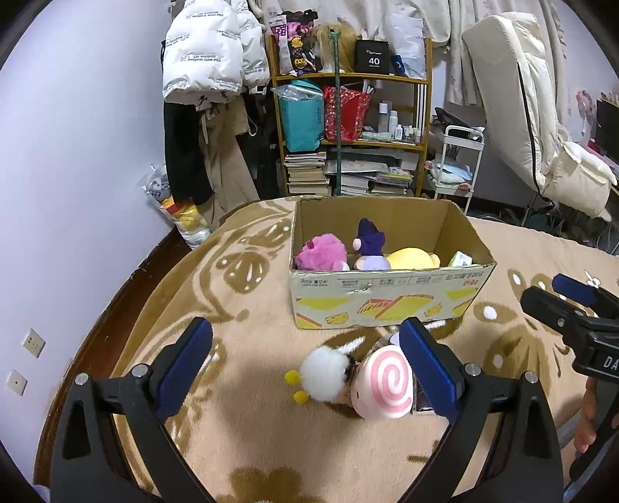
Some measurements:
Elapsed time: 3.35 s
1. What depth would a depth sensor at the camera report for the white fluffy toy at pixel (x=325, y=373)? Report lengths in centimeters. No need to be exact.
It's about 21 centimeters away.
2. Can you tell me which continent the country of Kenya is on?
Kenya is in Africa.
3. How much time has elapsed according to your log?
3.35 s
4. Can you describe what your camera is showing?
An open box of colourful plush toys sits on a beige patterned blanket, with more toys in front of it and a cluttered shelf, hanging clothes and a white chair behind.
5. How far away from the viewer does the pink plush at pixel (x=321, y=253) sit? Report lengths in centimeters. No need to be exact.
Depth: 24 centimeters.
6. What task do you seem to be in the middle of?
Soft toys seem to be getting sorted into or out of a cardboard box.
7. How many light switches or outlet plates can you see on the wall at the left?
Two
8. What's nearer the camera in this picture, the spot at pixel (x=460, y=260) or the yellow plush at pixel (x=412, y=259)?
The spot at pixel (x=460, y=260) is closer.
